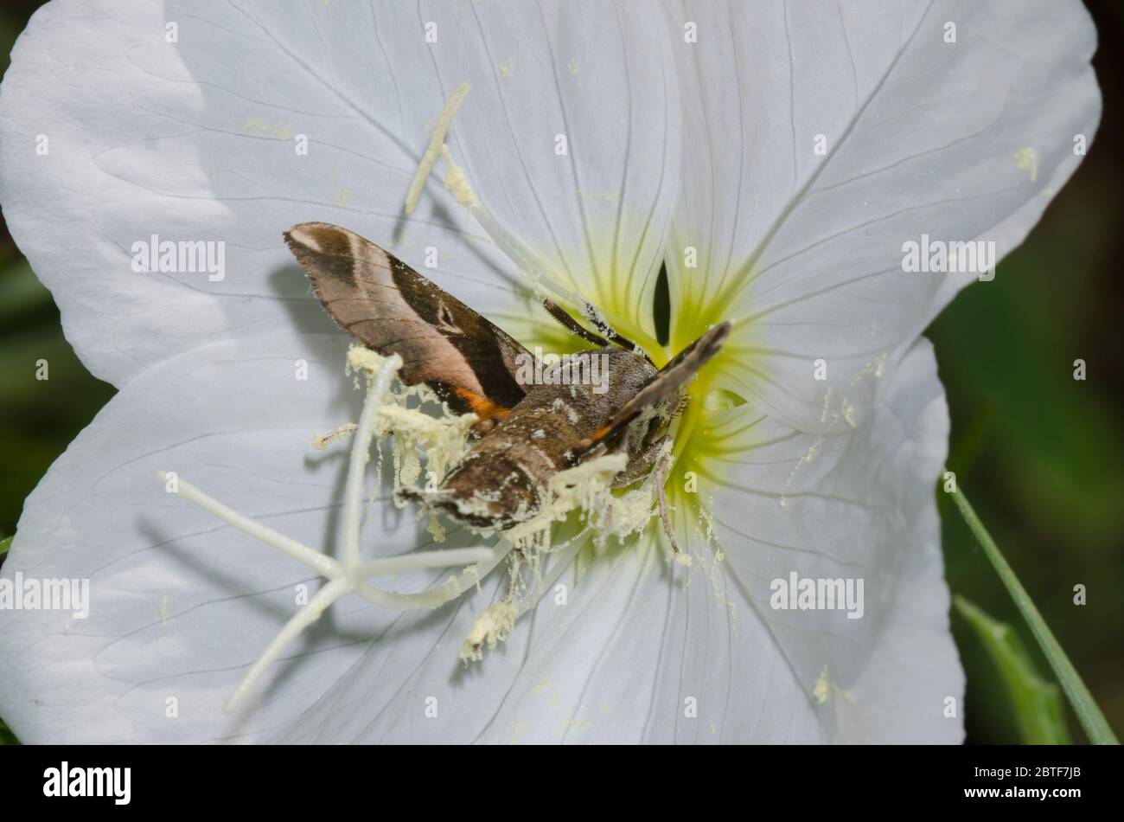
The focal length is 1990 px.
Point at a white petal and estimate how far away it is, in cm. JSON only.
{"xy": [718, 618], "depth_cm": 13.3}
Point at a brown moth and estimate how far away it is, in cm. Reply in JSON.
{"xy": [494, 385], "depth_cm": 13.4}
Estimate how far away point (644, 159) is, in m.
0.139
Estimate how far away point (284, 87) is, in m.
0.138
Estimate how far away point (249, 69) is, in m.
0.137
